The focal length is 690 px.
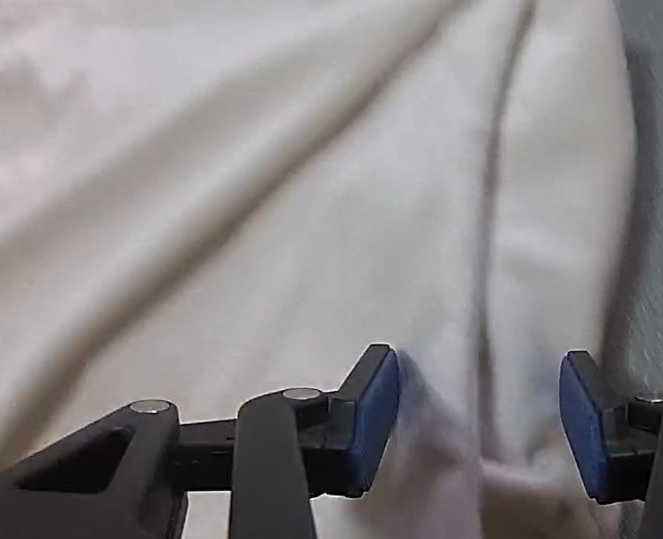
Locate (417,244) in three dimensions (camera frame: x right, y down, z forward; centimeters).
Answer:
(2.1, -0.6, 16.7)

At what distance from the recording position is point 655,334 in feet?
0.580

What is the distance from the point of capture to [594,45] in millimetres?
159

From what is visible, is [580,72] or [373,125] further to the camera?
[373,125]

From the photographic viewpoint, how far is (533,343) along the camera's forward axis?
0.516ft

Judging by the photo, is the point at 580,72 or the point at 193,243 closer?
the point at 580,72

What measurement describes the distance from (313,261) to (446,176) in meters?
0.042

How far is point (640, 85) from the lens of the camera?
0.638ft

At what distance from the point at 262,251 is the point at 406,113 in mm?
54

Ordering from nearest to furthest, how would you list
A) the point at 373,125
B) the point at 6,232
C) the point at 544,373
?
the point at 544,373 → the point at 373,125 → the point at 6,232

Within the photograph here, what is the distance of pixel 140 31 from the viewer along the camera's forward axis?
0.751 feet

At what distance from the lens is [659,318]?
177mm

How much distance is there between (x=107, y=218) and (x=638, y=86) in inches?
6.75

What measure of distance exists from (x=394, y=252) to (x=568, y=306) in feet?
0.145

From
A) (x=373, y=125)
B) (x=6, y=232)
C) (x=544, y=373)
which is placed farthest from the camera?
(x=6, y=232)

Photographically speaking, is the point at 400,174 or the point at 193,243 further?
the point at 193,243

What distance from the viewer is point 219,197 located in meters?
0.192

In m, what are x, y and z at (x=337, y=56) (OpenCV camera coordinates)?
(0.000, -0.058, 0.183)

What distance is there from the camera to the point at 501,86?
163 millimetres

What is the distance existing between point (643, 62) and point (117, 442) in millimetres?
188

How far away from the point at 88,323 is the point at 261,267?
6.3 cm

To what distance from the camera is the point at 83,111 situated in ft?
0.746

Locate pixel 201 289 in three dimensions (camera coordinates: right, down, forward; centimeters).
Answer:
(-3.8, 0.6, 19.8)
